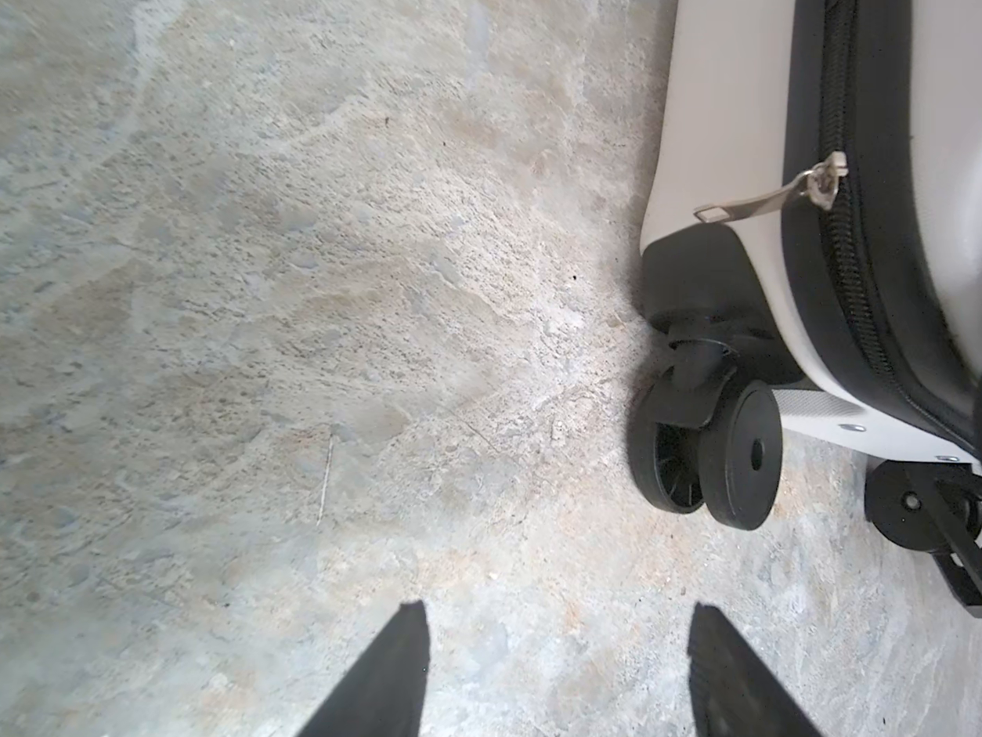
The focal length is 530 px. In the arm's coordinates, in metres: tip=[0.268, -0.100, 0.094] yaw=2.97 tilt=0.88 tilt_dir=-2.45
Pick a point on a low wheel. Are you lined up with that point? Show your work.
Low wheel: at (738, 450)
Going straight down, the gripper lands at: (377, 548)
Offset right in the image ≈ 0.121 m
Offset up in the image ≈ 0.025 m
Image right, in the arm's axes = (cos(yaw), sin(yaw)) = (cos(2.97), sin(2.97)) = (-0.985, 0.171)
Image up, in the arm's axes = (-sin(yaw), cos(yaw)) = (-0.171, -0.985)
Move = offset right * image right + offset up * image up = 0.121 * (-0.985, 0.171) + 0.025 * (-0.171, -0.985) = (-0.123, -0.004) m
New position = tip + move = (0.268, -0.100) + (-0.123, -0.004) = (0.145, -0.104) m
Distance to move = sqrt((-0.123)^2 + (-0.004)^2) = 0.123 m
Lined up (within 0.02 m)? 0.123 >= 0.02, so no
